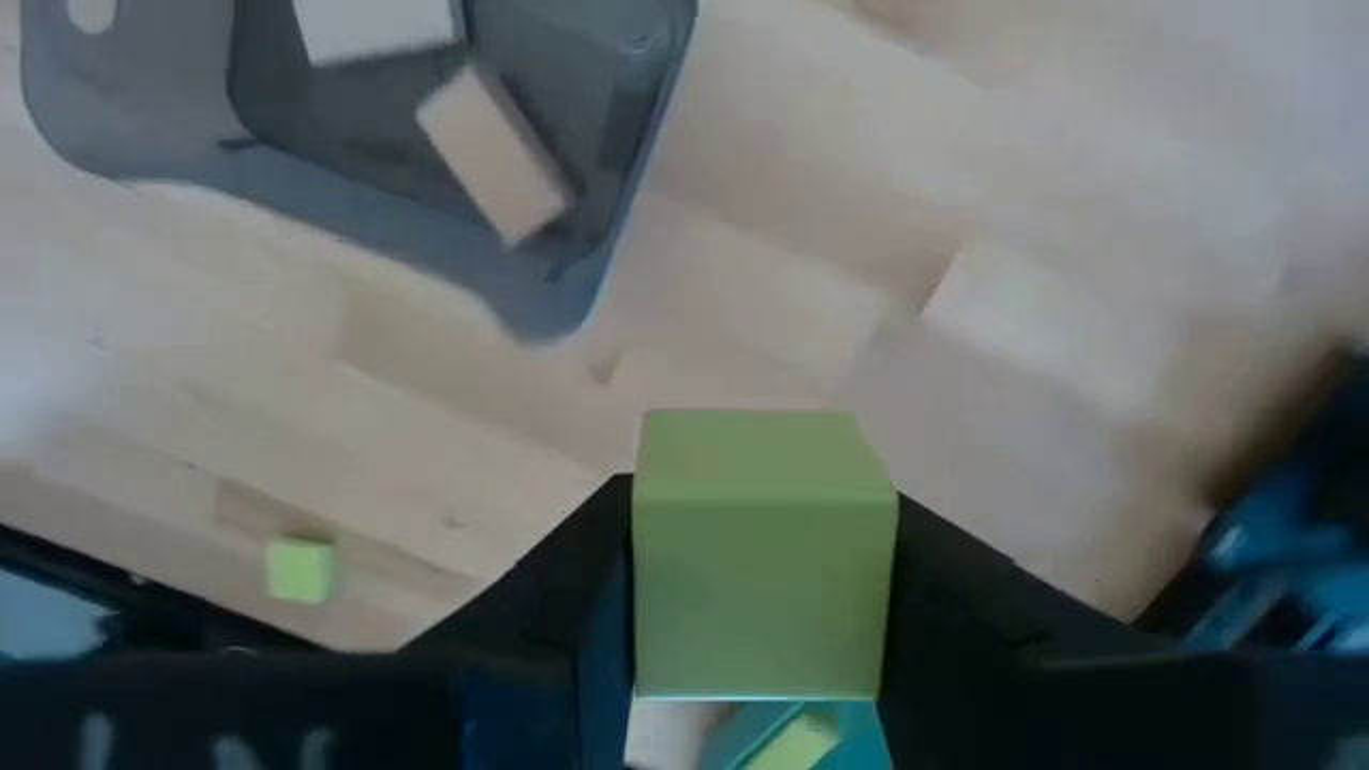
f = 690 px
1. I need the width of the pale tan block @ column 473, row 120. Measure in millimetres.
34 millimetres wide.
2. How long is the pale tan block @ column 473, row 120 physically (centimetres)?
Roughly 6.3 centimetres.
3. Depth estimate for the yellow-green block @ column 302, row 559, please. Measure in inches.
I'd estimate 14.8 inches.
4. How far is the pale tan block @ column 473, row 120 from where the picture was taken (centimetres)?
Roughly 26.4 centimetres.
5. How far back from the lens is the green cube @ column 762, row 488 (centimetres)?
8.2 centimetres or so.
